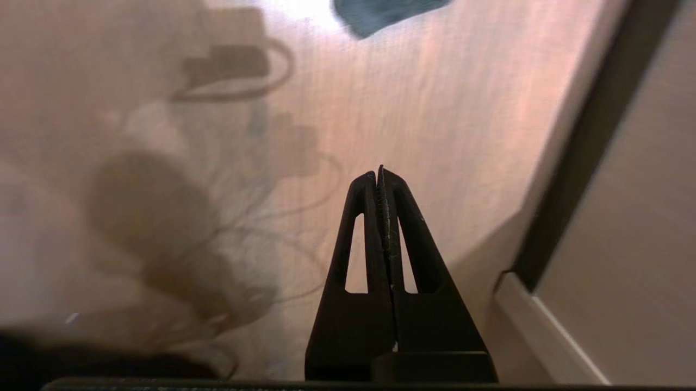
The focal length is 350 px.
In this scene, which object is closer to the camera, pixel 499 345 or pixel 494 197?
pixel 494 197

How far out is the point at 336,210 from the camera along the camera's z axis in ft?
1.394

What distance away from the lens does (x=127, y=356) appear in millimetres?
471

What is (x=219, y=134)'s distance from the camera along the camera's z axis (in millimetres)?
341

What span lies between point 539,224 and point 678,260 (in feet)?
0.587

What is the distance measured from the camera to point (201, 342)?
0.490 m

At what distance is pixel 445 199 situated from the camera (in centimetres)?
45.5

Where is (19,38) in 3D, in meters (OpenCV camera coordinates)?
(-0.248, -0.117, 0.266)

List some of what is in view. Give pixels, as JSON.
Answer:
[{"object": "cloth", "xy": [386, 13]}]

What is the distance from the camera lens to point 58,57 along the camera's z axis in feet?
0.911

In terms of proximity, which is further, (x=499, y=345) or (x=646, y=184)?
(x=499, y=345)

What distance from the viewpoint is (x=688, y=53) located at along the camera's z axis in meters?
0.311

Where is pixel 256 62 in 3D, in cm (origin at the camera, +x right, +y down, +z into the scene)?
(-8.1, -11.8, 31.6)

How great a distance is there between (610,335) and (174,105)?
0.534 m

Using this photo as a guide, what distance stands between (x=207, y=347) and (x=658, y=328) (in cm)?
54.8

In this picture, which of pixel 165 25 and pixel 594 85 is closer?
pixel 165 25

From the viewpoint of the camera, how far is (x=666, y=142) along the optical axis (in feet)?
1.087

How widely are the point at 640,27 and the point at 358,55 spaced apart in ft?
0.946
